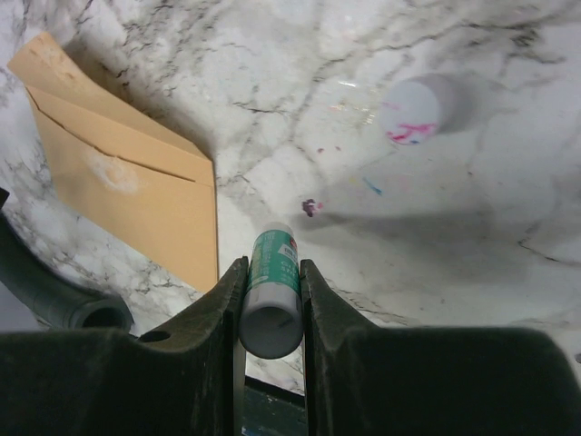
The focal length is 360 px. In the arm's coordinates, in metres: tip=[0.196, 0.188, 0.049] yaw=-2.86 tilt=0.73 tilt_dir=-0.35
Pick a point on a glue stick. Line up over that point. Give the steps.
Glue stick: at (270, 320)
Where the gripper would land: (325, 232)
Offset right in the picture ≈ 0.024 m, after correcting for the viewing angle (in raw pixels, the point is left of the landing spot)
Offset up in the picture ≈ 0.010 m, after correcting for the viewing angle (in raw pixels, the point is below the landing spot)
Picture right, in the arm's axes = (cos(yaw), sin(yaw)) = (cos(-2.86), sin(-2.86)) = (-0.961, -0.278)
Picture up, in the arm's axes = (-sin(yaw), cos(yaw)) = (0.278, -0.961)
Move = offset right · picture right + offset up · picture up = 0.024 · (-0.961, -0.278) + 0.010 · (0.278, -0.961) = (-0.020, -0.016) m
Goal = tip + move = (0.196, 0.188) + (-0.020, -0.016) = (0.176, 0.172) m
Length of the move = √((-0.020)² + (-0.016)²) = 0.026 m
Lined up before the move (within 0.02 m)? 0.026 ≥ 0.02, so no
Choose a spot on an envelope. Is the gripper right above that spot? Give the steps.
Envelope: at (130, 174)
Where the gripper would land: (325, 232)
Offset right in the picture ≈ -0.156 m
Offset up in the picture ≈ 0.004 m
Picture right, in the arm's axes = (cos(yaw), sin(yaw)) = (cos(-2.86), sin(-2.86)) = (-0.961, -0.278)
Picture up, in the arm's axes = (-sin(yaw), cos(yaw)) = (0.278, -0.961)
Move = offset right · picture right + offset up · picture up = -0.156 · (-0.961, -0.278) + 0.004 · (0.278, -0.961) = (0.151, 0.040) m
Goal = tip + move = (0.196, 0.188) + (0.151, 0.040) = (0.347, 0.228) m
Length of the move = √(0.151² + 0.040²) = 0.156 m
Lined up (within 0.02 m)? 0.156 ≥ 0.02, so no
